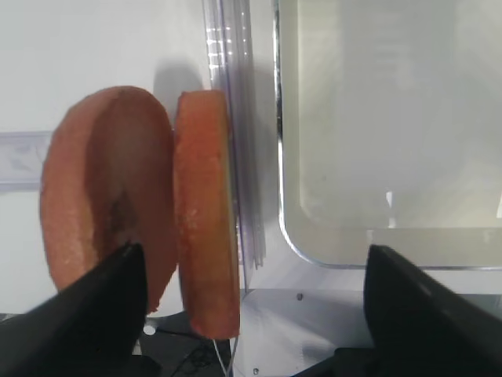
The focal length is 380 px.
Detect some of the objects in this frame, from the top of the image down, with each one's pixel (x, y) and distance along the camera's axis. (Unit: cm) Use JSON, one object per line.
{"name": "clear plastic strip", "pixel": [228, 34], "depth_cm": 18.5}
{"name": "clear plastic tray", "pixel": [56, 53], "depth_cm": 19.7}
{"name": "clear plastic tray", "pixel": [390, 118], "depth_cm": 19.2}
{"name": "clear plastic strip", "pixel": [23, 155], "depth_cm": 22.0}
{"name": "reddish brown curved object", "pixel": [107, 175], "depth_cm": 12.6}
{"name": "reddish brown curved object", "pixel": [205, 221], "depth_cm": 11.4}

